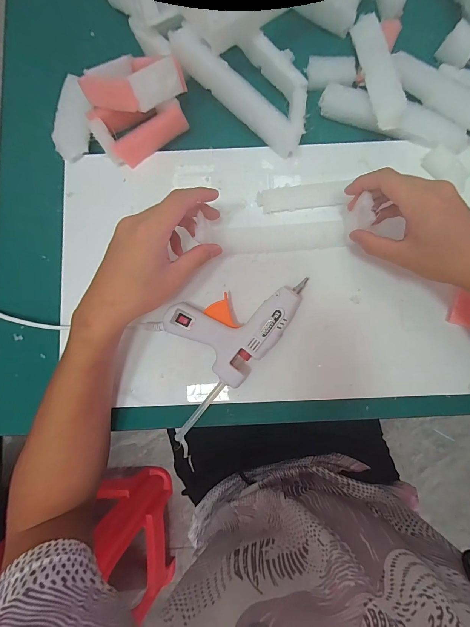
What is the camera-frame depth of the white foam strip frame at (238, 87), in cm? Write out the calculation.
Edges: (169, 34), (296, 149)
Physical span parallel to the image plane: about 19.5 cm
Apparent span = sqrt((296 - 169)^2 + (149 - 34)^2) = 171 px
Focal length: about 290 px
Distance from the camera = focal length * physical span / apparent span = 290 * 19.5 / 171 = 33.1 cm
